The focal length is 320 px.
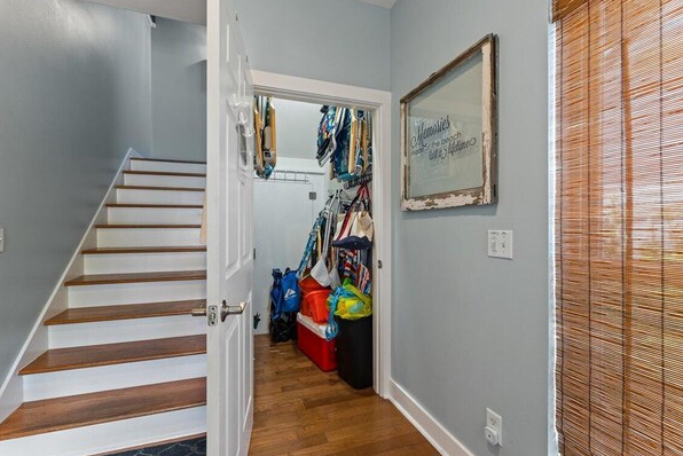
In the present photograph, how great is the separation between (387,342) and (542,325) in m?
1.21

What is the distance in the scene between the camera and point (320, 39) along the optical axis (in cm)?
201

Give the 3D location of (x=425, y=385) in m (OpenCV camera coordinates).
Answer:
(0.48, 0.90, 1.82)

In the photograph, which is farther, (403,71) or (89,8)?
(89,8)

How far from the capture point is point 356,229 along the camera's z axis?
2.32 m

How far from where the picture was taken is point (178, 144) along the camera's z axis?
4402mm

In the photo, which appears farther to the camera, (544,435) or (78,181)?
(78,181)

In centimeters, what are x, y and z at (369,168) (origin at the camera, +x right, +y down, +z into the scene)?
(22, -46, 251)

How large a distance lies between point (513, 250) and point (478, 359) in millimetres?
535

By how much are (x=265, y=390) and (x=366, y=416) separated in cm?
75

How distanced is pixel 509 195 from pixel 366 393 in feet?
5.49

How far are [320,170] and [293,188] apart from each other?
396 mm

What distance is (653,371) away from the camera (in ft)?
2.79

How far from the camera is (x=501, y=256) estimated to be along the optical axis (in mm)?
1304

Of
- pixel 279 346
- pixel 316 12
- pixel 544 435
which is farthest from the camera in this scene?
pixel 279 346

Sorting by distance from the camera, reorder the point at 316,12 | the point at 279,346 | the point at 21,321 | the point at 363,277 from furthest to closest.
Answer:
the point at 279,346, the point at 363,277, the point at 316,12, the point at 21,321

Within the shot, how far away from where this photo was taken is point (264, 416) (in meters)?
1.93

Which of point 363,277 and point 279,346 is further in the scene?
point 279,346

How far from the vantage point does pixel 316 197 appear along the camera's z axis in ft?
12.4

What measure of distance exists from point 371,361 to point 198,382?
45.4 inches

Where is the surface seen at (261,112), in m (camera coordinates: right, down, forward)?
(-0.56, -0.81, 2.25)

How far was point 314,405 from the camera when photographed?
81.2 inches

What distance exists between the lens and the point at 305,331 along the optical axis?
9.42 feet
